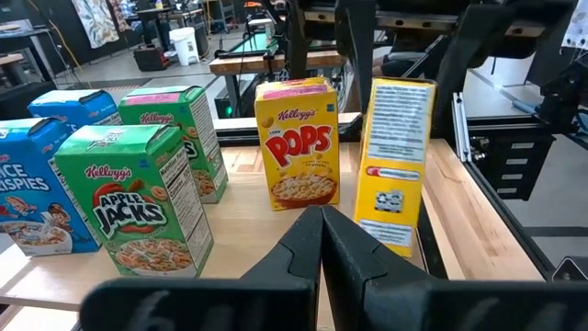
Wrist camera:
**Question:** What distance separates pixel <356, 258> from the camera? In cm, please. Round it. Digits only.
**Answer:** 7

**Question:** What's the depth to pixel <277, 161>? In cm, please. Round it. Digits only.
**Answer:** 27

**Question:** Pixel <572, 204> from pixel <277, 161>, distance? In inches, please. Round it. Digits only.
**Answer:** 95

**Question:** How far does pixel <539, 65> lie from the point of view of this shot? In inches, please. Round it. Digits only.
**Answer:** 123

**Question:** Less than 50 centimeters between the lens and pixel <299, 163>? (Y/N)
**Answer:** Y.

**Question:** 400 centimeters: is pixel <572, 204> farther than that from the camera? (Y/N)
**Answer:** N.

